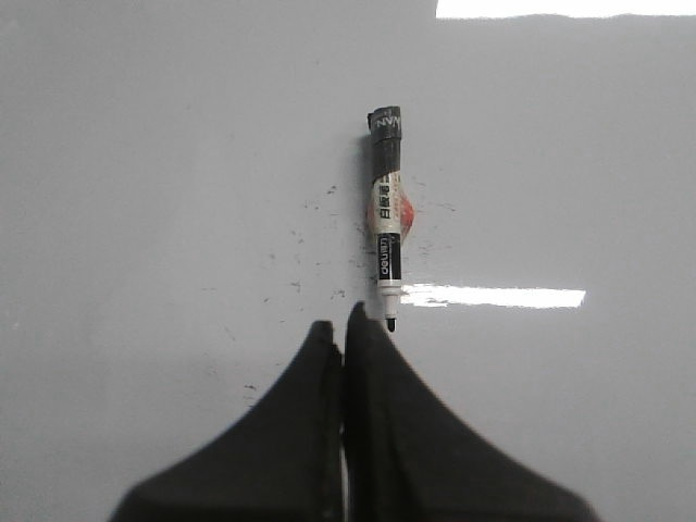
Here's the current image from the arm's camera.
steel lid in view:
no
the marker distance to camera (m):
0.322
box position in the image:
not in the image
